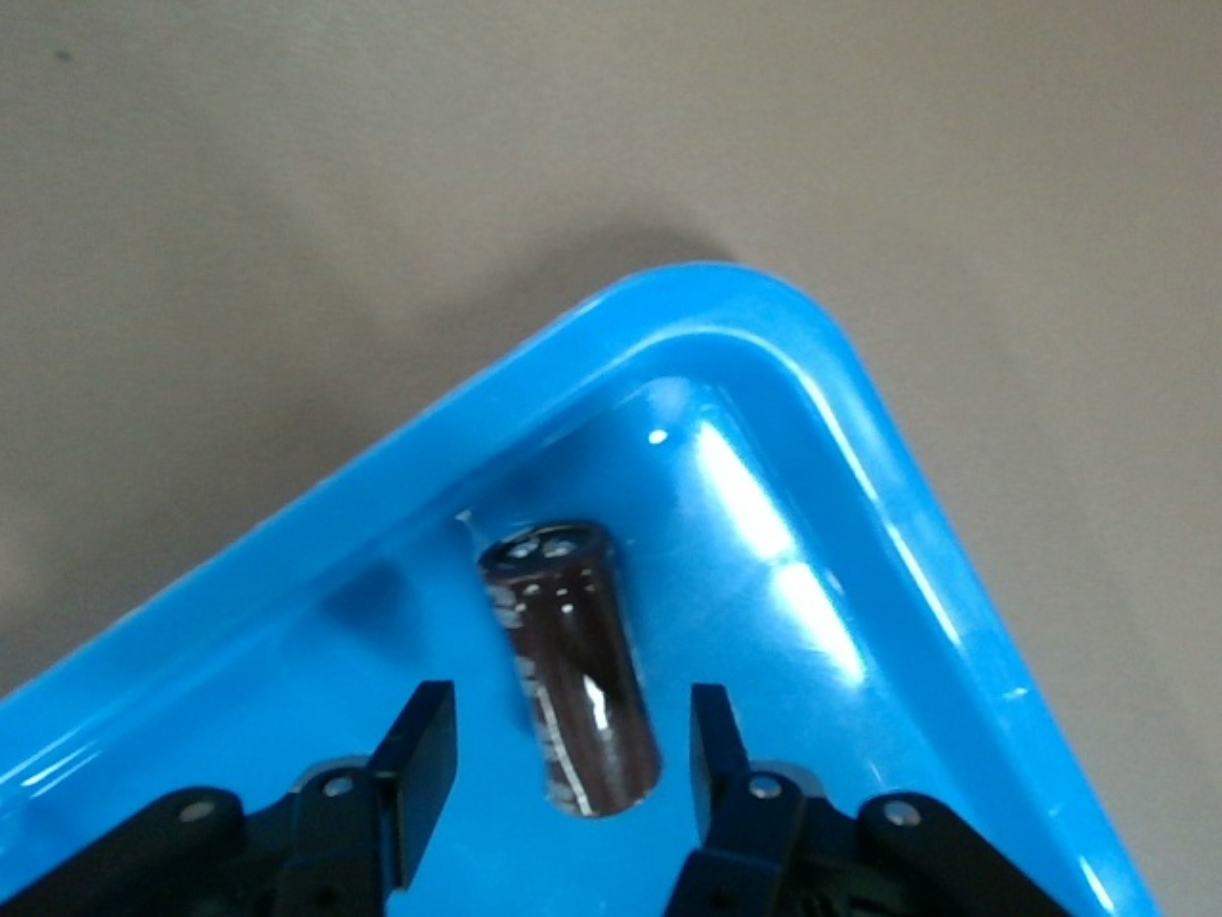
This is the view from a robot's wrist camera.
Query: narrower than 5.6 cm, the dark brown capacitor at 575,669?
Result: yes
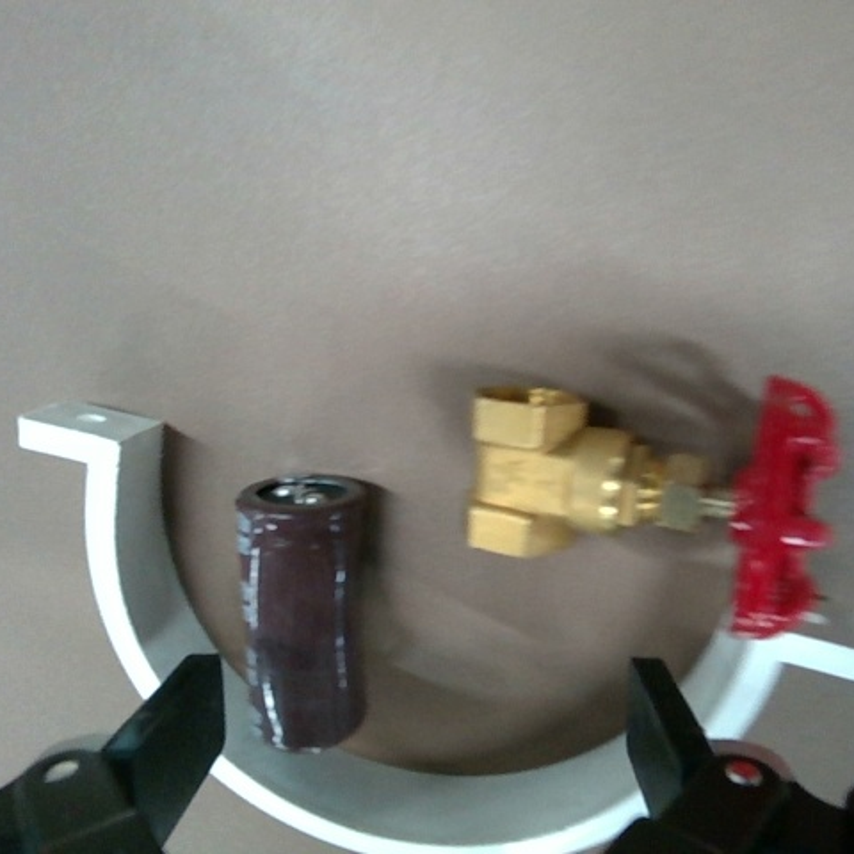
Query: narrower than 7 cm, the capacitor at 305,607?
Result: yes
